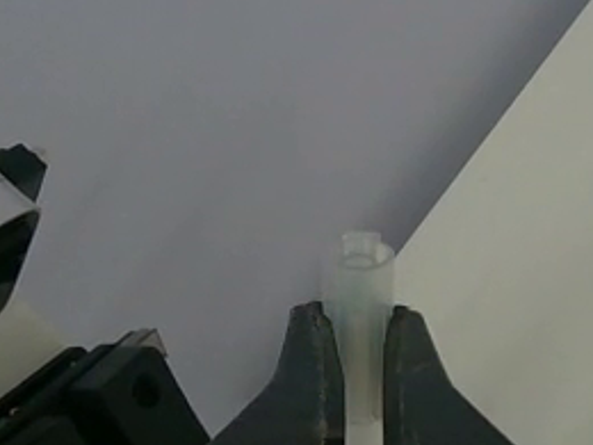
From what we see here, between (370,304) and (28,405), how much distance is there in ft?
0.352

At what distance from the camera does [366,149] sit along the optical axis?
664mm

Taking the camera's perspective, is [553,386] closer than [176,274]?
Yes

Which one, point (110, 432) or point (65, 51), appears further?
point (65, 51)

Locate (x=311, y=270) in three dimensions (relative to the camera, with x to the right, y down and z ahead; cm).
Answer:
(1.2, 3.7, 68.9)

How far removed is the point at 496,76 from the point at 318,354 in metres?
0.590

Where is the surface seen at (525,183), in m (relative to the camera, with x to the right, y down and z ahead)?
(0.154, -0.026, 0.589)

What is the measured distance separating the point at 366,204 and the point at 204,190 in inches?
4.96

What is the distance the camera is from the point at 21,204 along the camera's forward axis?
0.634 ft

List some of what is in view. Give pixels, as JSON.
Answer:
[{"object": "clear whitish pen cap", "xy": [363, 277]}]

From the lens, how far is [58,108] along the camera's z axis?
0.586 m

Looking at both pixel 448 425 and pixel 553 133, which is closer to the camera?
pixel 448 425

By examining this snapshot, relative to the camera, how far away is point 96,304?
0.647 meters

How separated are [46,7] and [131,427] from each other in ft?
1.354

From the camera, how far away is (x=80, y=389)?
20.7 centimetres

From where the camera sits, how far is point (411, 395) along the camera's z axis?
4.00 inches

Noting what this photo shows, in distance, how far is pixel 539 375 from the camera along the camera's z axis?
49.9 centimetres

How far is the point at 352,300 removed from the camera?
0.137 metres
